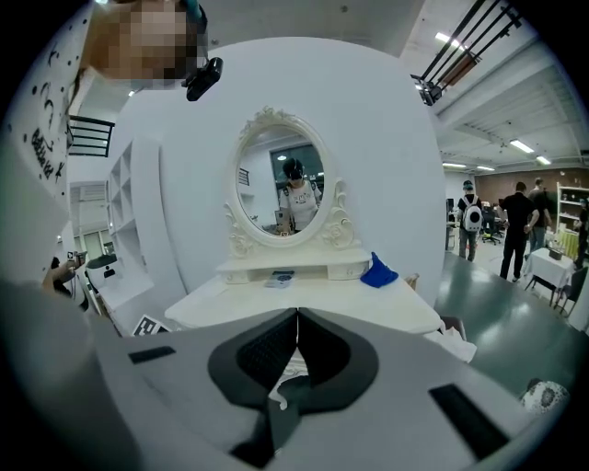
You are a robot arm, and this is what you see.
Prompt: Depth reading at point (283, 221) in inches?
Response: approx. 27.4 inches

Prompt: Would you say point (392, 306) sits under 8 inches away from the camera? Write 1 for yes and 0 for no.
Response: 0

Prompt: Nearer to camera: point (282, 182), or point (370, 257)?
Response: point (370, 257)

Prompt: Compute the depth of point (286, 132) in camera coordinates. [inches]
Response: approx. 23.2 inches

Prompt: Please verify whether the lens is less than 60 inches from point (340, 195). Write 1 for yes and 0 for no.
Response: 1

